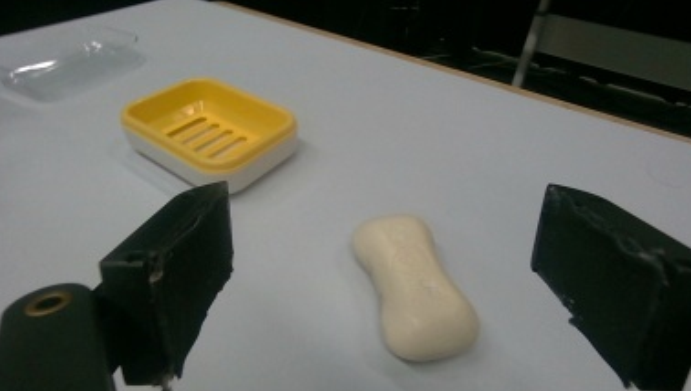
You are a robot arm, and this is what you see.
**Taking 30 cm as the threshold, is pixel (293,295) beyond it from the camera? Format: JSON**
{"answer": false}

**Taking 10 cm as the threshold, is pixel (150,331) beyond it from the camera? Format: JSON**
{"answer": false}

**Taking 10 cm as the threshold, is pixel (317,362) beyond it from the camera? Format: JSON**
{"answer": true}

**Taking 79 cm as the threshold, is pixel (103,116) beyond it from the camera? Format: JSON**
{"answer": false}

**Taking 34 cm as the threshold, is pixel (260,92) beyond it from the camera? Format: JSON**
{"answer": true}

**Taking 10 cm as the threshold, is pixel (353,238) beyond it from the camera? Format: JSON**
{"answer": true}

